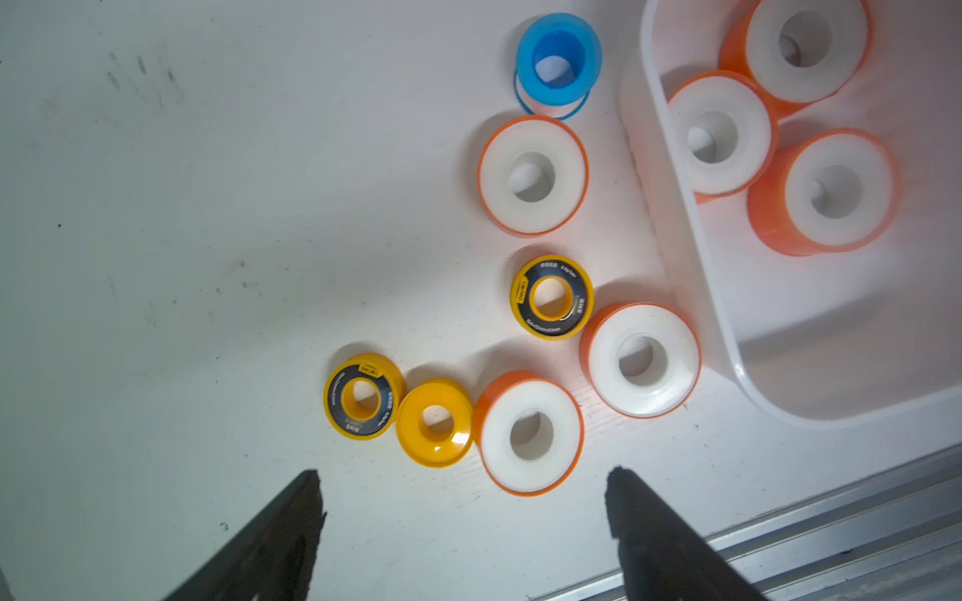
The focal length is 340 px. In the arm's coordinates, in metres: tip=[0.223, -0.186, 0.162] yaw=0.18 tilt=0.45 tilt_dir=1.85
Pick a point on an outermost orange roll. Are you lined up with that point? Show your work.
Outermost orange roll: at (826, 195)
Going straight down, the gripper lands at: (485, 364)
Gap right in the picture ≈ 0.219 m
Gap up in the picture ≈ 0.108 m
Picture right, in the arm's axes = (cos(yaw), sin(yaw)) = (cos(0.18), sin(0.18)) = (0.984, 0.179)
Picture up, in the arm's axes = (-sin(yaw), cos(yaw)) = (-0.179, 0.984)
Move = gap right × picture right + gap up × picture up = 0.219 × (0.984, 0.179) + 0.108 × (-0.179, 0.984) = (0.196, 0.145) m
New position = tip + move = (0.223, -0.186) + (0.196, 0.145) = (0.419, -0.041) m
Length of the move = √(0.196² + 0.145²) = 0.244 m
Lined up (within 0.02 m)? 0.244 ≥ 0.02, so no
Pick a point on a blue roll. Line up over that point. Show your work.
Blue roll: at (559, 36)
Going straight down, the gripper lands at: (485, 364)
Gap right in the picture ≈ 0.050 m
Gap up in the picture ≈ 0.205 m
Picture right, in the arm's axes = (cos(yaw), sin(yaw)) = (cos(0.18), sin(0.18)) = (0.984, 0.179)
Picture up, in the arm's axes = (-sin(yaw), cos(yaw)) = (-0.179, 0.984)
Move = gap right × picture right + gap up × picture up = 0.050 × (0.984, 0.179) + 0.205 × (-0.179, 0.984) = (0.013, 0.211) m
New position = tip + move = (0.223, -0.186) + (0.013, 0.211) = (0.236, 0.025) m
Length of the move = √(0.013² + 0.211²) = 0.211 m
Lined up already (within 0.02 m)? 0.211 ≥ 0.02, so no
